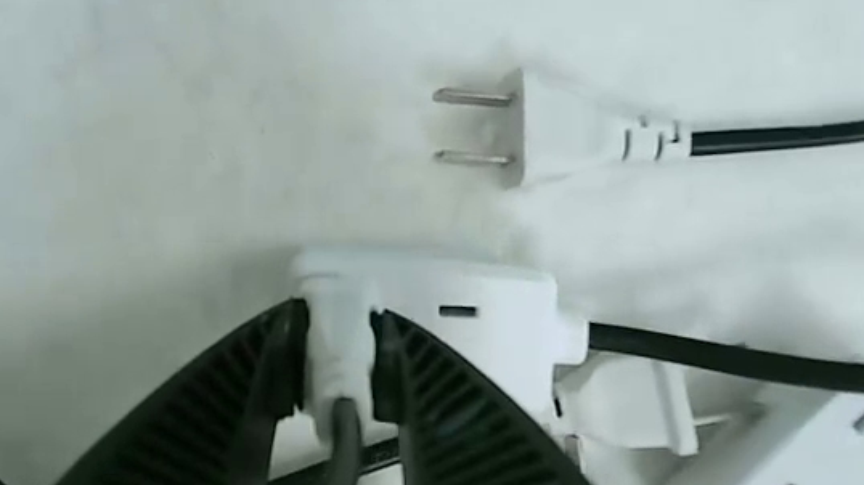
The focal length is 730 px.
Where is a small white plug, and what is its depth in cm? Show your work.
Position in the image: (554, 134)
Endpoints: (552, 81), (568, 173)
Apparent span = sqrt((568 - 552)**2 + (173 - 81)**2) = 93 px
True span ~ 2.1 cm
Distance from the camera = focal length * true span / apparent span = 730 * 2.1 / 93 = 16.5 cm
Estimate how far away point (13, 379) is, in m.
0.156
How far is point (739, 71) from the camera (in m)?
0.161
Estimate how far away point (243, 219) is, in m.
0.158
